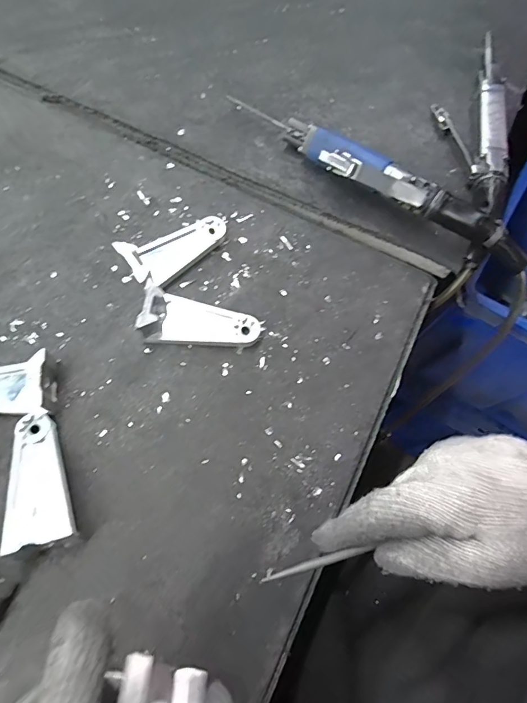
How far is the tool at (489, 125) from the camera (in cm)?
42.6
